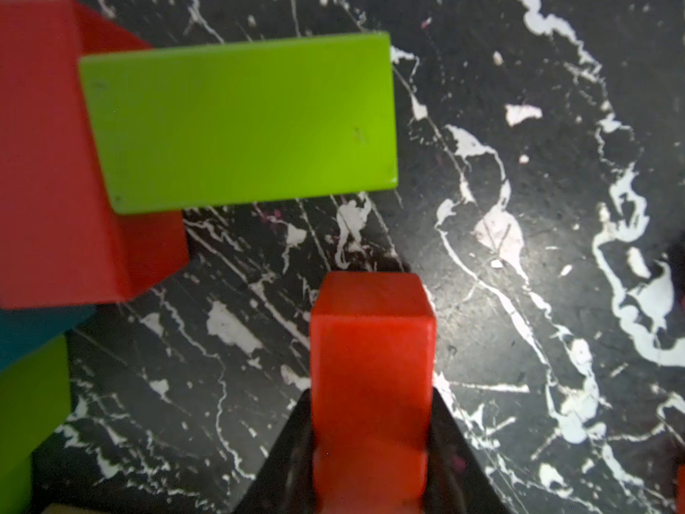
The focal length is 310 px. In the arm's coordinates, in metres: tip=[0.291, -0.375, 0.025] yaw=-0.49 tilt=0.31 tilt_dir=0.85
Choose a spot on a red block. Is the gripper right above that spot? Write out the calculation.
Red block: pixel (371, 334)
Spot straight below the gripper: (370, 406)
Gap right in the picture ≈ -0.001 m
Gap up in the picture ≈ 0.034 m
Picture right, in the arm's axes = (cos(yaw), sin(yaw)) = (cos(-0.49), sin(-0.49)) = (0.882, -0.471)
Picture up, in the arm's axes = (-sin(yaw), cos(yaw)) = (0.471, 0.882)
Move = gap right × picture right + gap up × picture up = -0.001 × (0.882, -0.471) + 0.034 × (0.471, 0.882) = (0.015, 0.030) m
Goal = tip + move = (0.291, -0.375) + (0.015, 0.030) = (0.306, -0.345) m
Length of the move = √(0.015² + 0.030²) = 0.034 m
Lined up (within 0.02 m)? 0.034 ≥ 0.02, so no
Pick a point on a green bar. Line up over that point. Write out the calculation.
Green bar: pixel (242, 121)
Spot straight below the gripper: (370, 406)
Gap right in the picture ≈ -0.027 m
Gap up in the picture ≈ 0.076 m
Picture right, in the arm's axes = (cos(yaw), sin(yaw)) = (cos(-0.49), sin(-0.49)) = (0.882, -0.471)
Picture up, in the arm's axes = (-sin(yaw), cos(yaw)) = (0.471, 0.882)
Move = gap right × picture right + gap up × picture up = -0.027 × (0.882, -0.471) + 0.076 × (0.471, 0.882) = (0.012, 0.080) m
Goal = tip + move = (0.291, -0.375) + (0.012, 0.080) = (0.303, -0.295) m
Length of the move = √(0.012² + 0.080²) = 0.081 m
Lined up before moving (within 0.02 m)? 0.081 ≥ 0.02, so no
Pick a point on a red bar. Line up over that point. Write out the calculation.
Red bar: pixel (32, 160)
Spot straight below the gripper: (370, 406)
Gap right in the picture ≈ -0.066 m
Gap up in the picture ≈ 0.069 m
Picture right, in the arm's axes = (cos(yaw), sin(yaw)) = (cos(-0.49), sin(-0.49)) = (0.882, -0.471)
Picture up, in the arm's axes = (-sin(yaw), cos(yaw)) = (0.471, 0.882)
Move = gap right × picture right + gap up × picture up = -0.066 × (0.882, -0.471) + 0.069 × (0.471, 0.882) = (-0.026, 0.092) m
Goal = tip + move = (0.291, -0.375) + (-0.026, 0.092) = (0.265, -0.283) m
Length of the move = √((-0.026)² + 0.092²) = 0.096 m
Lined up before moving (within 0.02 m)? 0.096 ≥ 0.02, so no
